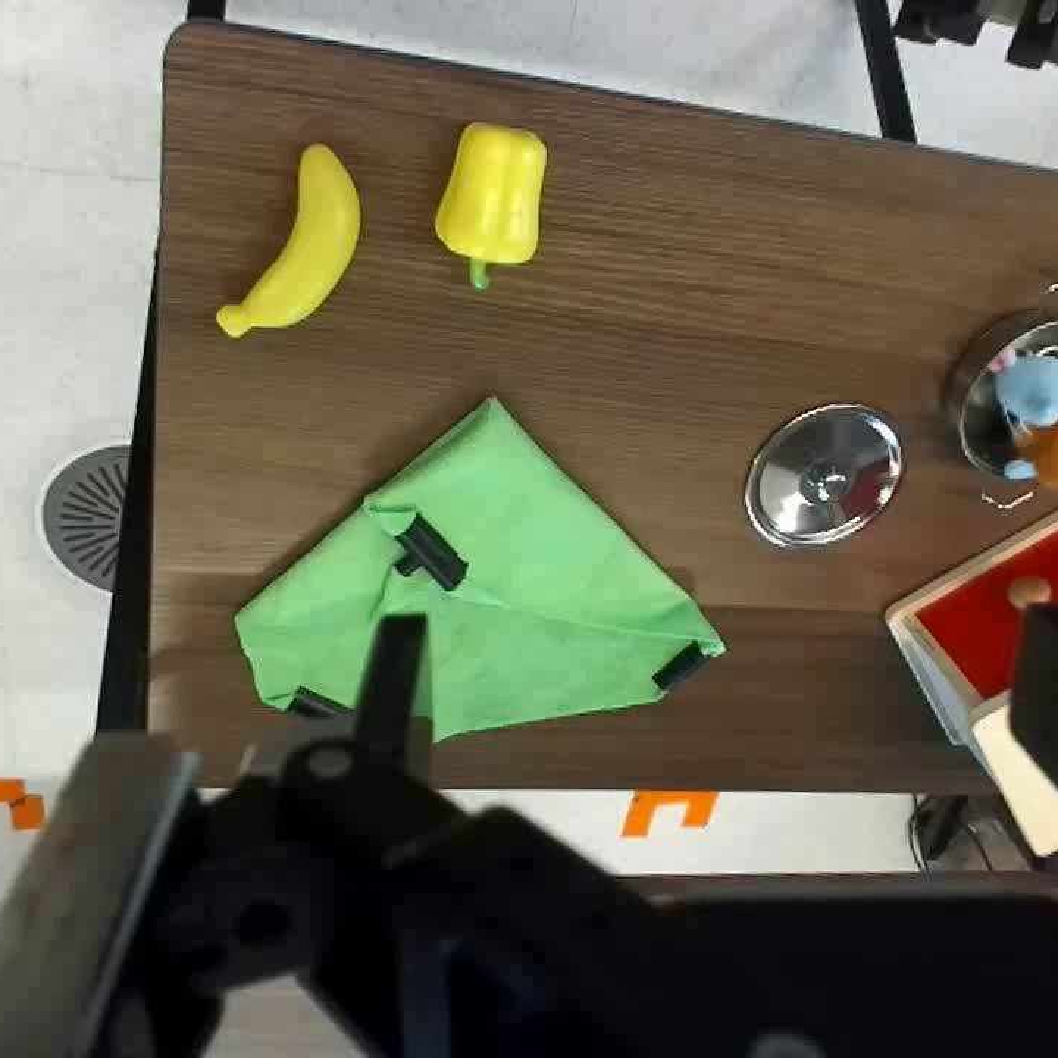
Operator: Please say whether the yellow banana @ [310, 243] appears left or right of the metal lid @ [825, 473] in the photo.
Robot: left
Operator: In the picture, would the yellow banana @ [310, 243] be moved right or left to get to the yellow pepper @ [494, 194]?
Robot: right
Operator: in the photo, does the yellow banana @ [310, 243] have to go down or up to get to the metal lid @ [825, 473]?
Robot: down
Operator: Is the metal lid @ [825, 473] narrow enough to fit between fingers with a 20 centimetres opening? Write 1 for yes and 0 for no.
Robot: 1
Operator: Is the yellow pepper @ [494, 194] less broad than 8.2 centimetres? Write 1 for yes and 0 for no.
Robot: 1
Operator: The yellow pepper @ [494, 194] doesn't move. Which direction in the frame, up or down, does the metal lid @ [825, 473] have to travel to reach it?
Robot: up
